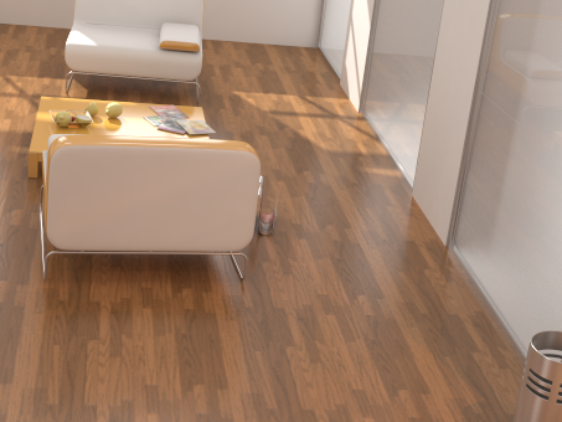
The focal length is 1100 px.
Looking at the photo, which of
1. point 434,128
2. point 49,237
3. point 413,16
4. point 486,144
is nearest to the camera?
point 49,237

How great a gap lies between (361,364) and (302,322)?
15.4 inches

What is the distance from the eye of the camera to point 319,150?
689 cm

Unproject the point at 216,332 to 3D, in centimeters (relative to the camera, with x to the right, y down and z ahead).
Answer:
(-27, 50, 460)

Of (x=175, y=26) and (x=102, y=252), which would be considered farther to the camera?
(x=175, y=26)

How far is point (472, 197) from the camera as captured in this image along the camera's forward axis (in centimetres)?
540

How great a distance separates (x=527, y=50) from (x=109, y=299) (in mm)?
2112

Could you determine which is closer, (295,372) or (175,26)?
(295,372)

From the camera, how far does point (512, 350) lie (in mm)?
4743

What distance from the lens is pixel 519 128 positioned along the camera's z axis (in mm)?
4835

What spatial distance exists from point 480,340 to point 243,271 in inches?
44.9

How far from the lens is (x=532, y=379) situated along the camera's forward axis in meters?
3.83

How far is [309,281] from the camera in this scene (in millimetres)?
5144

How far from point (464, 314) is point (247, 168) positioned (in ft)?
3.93

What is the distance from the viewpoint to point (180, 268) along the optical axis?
5.11 meters

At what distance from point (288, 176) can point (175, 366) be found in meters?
2.28

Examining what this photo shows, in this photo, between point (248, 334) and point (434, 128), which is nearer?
point (248, 334)

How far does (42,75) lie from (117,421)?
432cm

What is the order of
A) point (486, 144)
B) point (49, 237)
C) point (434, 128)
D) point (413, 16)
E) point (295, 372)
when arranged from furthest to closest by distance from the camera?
point (413, 16) → point (434, 128) → point (486, 144) → point (49, 237) → point (295, 372)

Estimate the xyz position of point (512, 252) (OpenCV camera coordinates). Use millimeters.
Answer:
(1019, 182, 4844)

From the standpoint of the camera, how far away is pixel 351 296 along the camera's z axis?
5.05 metres

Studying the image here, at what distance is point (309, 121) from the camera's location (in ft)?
24.4

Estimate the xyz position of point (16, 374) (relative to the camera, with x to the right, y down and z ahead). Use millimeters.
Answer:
(-984, 607, 4126)
